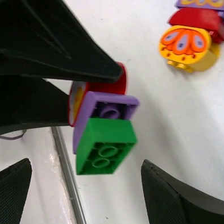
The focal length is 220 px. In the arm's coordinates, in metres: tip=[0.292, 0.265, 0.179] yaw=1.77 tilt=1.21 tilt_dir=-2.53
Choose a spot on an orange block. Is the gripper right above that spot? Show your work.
Orange block: at (185, 44)
Going straight down, the gripper lands at: (107, 165)
Offset right in the image ≈ 0.016 m
Offset up in the image ≈ 0.135 m
Image right, in the arm's axes = (cos(yaw), sin(yaw)) = (cos(1.77), sin(1.77)) = (-0.198, 0.980)
Image up, in the arm's axes = (-sin(yaw), cos(yaw)) = (-0.980, -0.198)
Move = offset right * image right + offset up * image up = 0.016 * (-0.198, 0.980) + 0.135 * (-0.980, -0.198) = (-0.135, -0.011) m
Target = tip + move = (0.292, 0.265) + (-0.135, -0.011) = (0.157, 0.254) m
Distance to move = sqrt((-0.135)^2 + (-0.011)^2) = 0.135 m
Lined up (within 0.02 m)? 0.135 >= 0.02, so no
